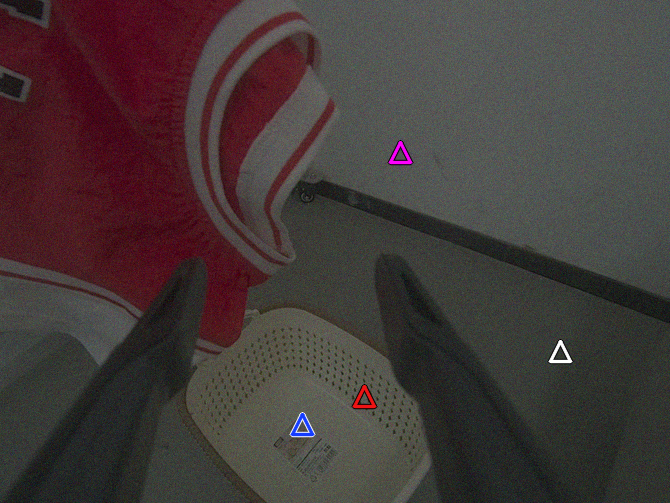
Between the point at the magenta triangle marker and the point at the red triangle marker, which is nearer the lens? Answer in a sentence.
That would be the point at the red triangle marker.

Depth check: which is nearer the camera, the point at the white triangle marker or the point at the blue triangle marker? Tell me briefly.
Should be the point at the blue triangle marker.

